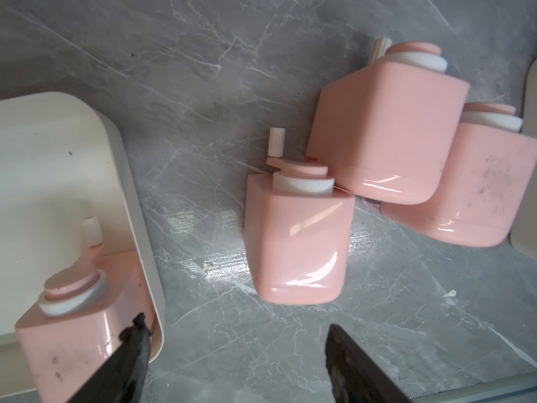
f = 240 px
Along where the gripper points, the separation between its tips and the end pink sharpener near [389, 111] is 2.6 inches.
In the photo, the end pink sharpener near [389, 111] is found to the right of the gripper.
